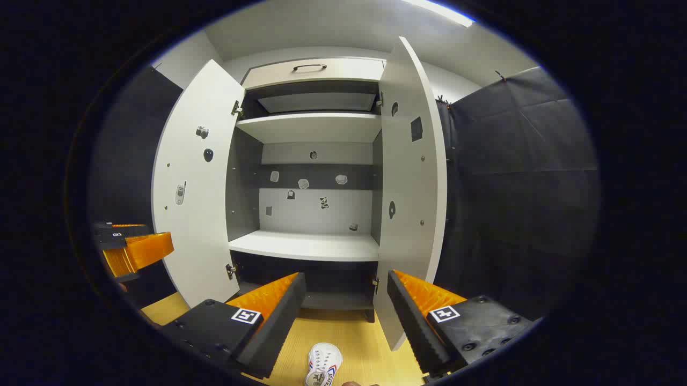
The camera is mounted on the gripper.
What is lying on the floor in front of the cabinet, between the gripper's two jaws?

A white shoe-like object with some coloured markings is on the floor there.

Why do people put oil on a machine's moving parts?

Oil reduces friction, so the parts move smoothly and wear out more slowly.

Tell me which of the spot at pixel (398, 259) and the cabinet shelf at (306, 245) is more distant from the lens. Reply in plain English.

Of the spot at pixel (398, 259) and the cabinet shelf at (306, 245), the more remote from the camera is the cabinet shelf at (306, 245).

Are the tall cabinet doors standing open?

Yes, both of the tall white doors are open.

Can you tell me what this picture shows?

A fisheye view shows a gripper with black and orange jaws facing an open white and grey cabinet, with dark sheeting on the right and a light wood-coloured floor.

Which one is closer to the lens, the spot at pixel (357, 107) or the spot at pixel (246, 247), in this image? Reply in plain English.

In the depth comparison of the spot at pixel (357, 107) and the spot at pixel (246, 247), the closer one is the spot at pixel (246, 247).

